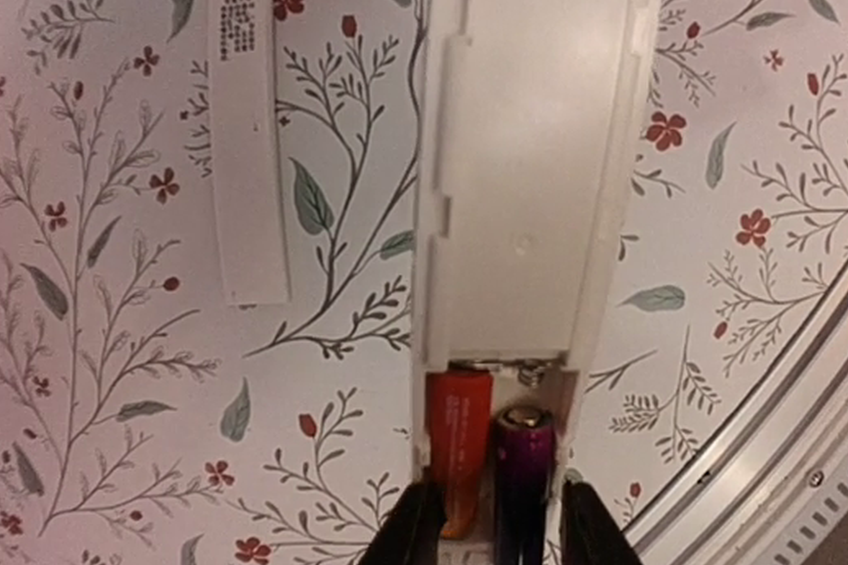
Quick one: in the hand's frame, is the orange-red battery seen at [457, 393] up or down from the tool line, and how far (inches)?
Up by 1.0 inches
how far is the hand from the small dark battery seen at [526, 441] at the finger tips
Report lengths in inches.
0.7 inches
What's the left-right separation from the fingertips to the orange-red battery seen at [457, 393] (inches)?
Left by 0.3 inches
